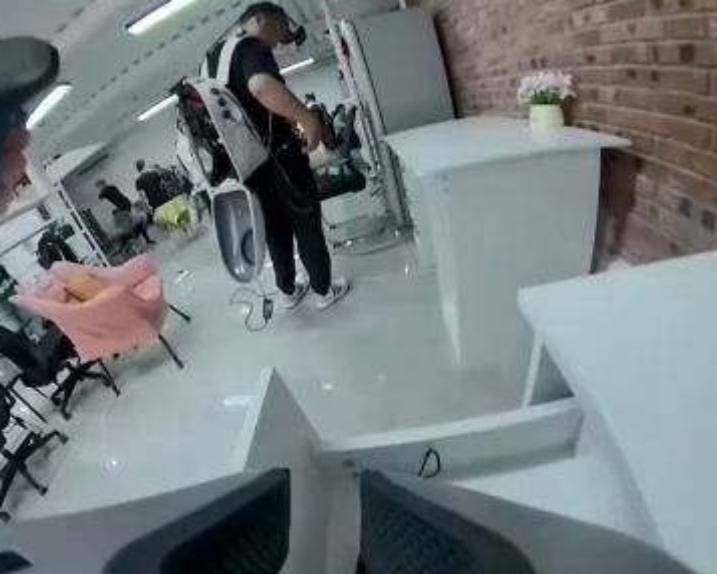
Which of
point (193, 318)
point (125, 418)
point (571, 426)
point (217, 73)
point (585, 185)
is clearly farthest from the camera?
point (193, 318)

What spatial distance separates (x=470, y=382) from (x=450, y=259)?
0.46 m

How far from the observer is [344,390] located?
3.740 ft

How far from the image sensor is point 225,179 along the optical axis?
119.3 centimetres

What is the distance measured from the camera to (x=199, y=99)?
961 mm

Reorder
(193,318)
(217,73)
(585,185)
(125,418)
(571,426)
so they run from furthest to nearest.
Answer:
(193,318) > (125,418) > (217,73) > (585,185) > (571,426)

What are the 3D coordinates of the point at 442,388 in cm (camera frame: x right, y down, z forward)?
(30.9, 35.9, 103.3)

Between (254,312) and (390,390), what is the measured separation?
43.72 inches

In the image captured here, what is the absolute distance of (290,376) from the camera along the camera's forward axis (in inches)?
50.20

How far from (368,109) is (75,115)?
181.04 inches

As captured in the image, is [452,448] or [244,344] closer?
[452,448]

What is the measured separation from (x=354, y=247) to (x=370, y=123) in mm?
916

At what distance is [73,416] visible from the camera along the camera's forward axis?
53.81 inches

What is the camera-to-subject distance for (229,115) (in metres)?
0.98

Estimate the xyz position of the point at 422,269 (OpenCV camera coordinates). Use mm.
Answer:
(367, -100, 1725)

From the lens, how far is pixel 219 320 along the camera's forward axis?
1.88 m

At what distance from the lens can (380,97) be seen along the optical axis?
5.932 feet

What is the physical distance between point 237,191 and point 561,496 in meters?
1.33

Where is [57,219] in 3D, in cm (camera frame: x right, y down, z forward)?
(-473.2, -124.5, 344.7)

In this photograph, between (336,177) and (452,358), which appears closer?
(452,358)

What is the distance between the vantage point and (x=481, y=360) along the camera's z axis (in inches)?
41.11

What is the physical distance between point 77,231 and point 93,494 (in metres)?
4.51
